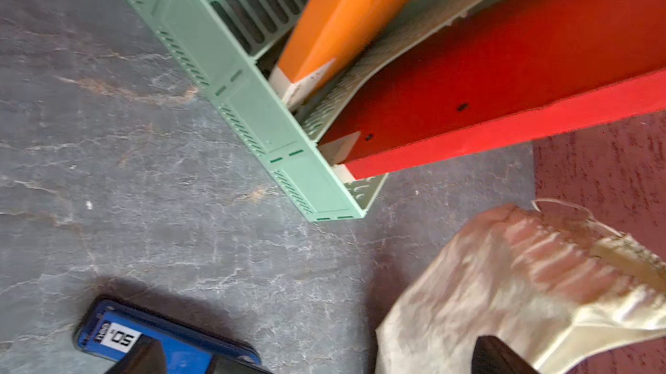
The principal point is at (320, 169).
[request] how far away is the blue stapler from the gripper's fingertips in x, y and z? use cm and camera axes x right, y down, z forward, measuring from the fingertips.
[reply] (-7.9, 8.3, 14.4)
